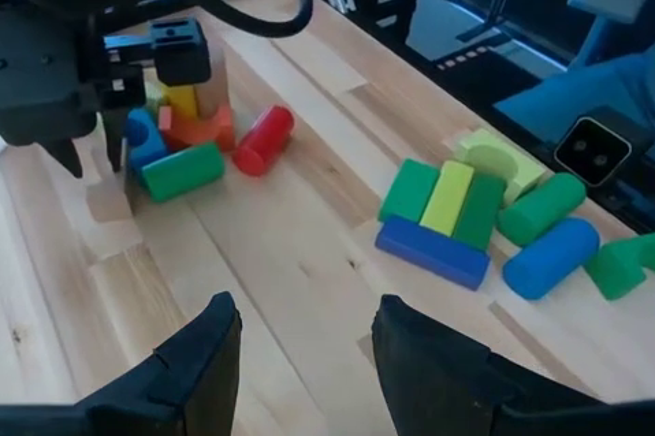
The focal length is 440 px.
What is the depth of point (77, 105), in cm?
21.1
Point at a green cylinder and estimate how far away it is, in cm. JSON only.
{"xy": [528, 218], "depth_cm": 30.7}
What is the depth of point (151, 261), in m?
0.323
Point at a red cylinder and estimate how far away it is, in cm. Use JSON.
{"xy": [261, 146], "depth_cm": 35.5}
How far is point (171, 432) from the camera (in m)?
0.053
